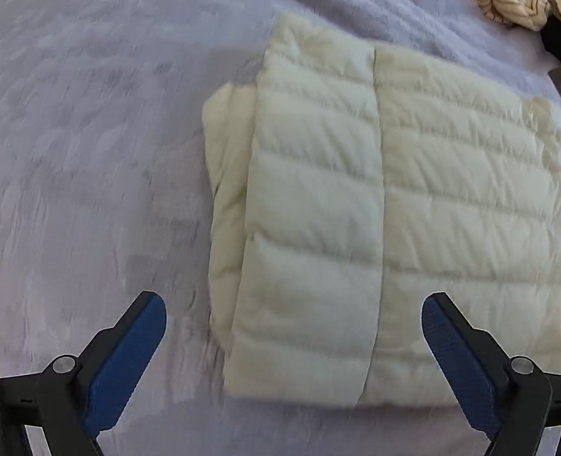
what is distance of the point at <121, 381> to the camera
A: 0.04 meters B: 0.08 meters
B: 0.08 meters
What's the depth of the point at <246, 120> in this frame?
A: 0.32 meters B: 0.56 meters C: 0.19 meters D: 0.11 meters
C: 0.19 meters
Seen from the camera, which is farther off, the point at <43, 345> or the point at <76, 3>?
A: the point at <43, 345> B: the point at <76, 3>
B: the point at <76, 3>
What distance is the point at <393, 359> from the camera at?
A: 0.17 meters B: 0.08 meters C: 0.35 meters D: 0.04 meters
A: 0.17 meters
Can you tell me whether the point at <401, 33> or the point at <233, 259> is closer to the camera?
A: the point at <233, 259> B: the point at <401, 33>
A: the point at <233, 259>
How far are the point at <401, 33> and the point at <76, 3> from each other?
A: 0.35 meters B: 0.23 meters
A: 0.35 meters
